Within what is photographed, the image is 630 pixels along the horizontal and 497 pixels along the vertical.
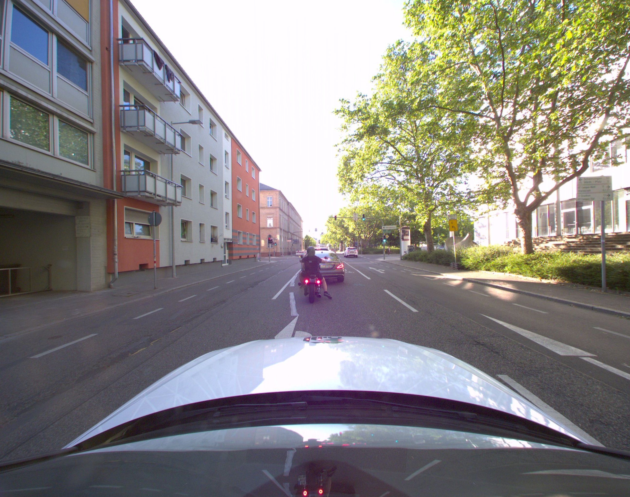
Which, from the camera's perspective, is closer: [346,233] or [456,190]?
[456,190]

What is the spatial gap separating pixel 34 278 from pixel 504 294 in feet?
54.6

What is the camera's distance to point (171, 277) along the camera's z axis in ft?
44.0

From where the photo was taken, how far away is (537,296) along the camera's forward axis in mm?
7451

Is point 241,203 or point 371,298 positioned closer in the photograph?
point 371,298

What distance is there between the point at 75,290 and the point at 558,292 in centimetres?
1695

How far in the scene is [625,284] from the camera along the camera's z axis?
22.6 ft

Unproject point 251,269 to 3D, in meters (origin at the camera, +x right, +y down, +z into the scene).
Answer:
(-5.75, 1.84, 19.86)

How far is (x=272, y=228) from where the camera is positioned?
48.6 metres

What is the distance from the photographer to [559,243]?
16.3m

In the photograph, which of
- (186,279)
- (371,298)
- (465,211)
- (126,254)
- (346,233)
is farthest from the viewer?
(346,233)

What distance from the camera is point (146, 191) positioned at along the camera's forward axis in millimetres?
10123

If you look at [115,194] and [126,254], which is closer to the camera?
[115,194]

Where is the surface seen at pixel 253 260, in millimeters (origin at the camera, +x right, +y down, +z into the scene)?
(-8158, 1632, 29305)

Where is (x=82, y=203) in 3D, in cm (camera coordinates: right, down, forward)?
(-906, -163, 900)

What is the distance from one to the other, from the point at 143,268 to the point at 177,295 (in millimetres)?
4494

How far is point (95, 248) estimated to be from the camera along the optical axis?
9018 millimetres

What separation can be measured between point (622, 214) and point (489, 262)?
15.2 m

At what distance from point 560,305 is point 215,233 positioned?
1985 centimetres

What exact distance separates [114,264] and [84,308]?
3.40 metres

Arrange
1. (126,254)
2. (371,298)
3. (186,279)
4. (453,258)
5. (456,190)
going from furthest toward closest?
(456,190) > (453,258) > (186,279) > (126,254) > (371,298)

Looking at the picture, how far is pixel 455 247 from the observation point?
1743 cm

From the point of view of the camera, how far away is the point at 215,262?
19.0m
